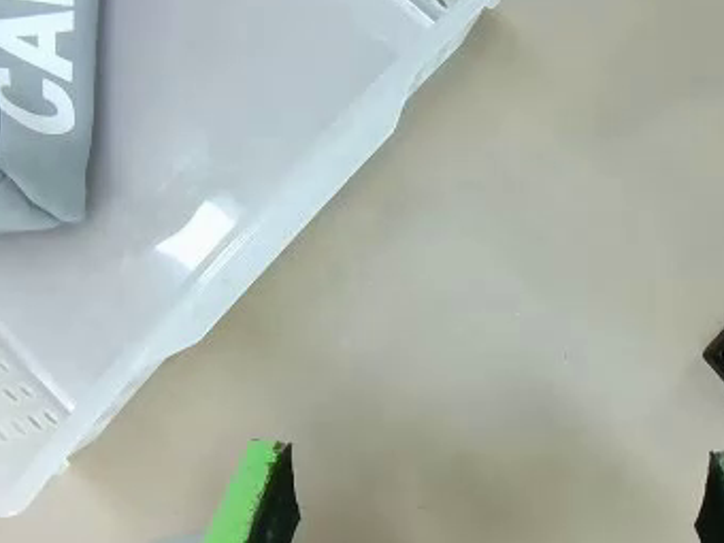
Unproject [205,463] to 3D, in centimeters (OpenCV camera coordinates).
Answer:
(-5.4, 6.5, 25.3)

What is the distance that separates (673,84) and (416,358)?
141mm

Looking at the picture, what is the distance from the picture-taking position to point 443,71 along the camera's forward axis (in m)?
0.269

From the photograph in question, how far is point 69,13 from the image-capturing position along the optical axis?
0.243 meters

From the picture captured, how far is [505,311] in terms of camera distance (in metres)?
0.260

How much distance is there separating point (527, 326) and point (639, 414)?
0.169ft

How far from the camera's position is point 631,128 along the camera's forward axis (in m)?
0.267

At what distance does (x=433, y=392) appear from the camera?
0.256 meters

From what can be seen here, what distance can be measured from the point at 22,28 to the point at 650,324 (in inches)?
9.37

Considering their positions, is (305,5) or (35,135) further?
(305,5)

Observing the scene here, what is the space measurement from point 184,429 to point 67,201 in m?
0.084

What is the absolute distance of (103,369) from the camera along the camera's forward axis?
0.842 ft

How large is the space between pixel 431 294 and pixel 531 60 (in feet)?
0.306

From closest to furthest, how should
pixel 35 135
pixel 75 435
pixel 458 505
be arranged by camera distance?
pixel 75 435, pixel 35 135, pixel 458 505

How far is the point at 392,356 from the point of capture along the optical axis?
0.845 ft

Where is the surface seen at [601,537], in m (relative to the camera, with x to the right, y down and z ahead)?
(0.082, 0.094, 0.251)

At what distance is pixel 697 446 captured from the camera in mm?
254

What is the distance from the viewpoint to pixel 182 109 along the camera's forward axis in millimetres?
266

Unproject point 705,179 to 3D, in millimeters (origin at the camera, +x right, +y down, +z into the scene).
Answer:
(127, -33, 266)

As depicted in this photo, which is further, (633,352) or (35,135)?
(633,352)

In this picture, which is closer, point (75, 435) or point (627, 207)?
point (75, 435)

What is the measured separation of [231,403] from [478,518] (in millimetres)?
91

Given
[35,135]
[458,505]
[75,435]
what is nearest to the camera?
[75,435]
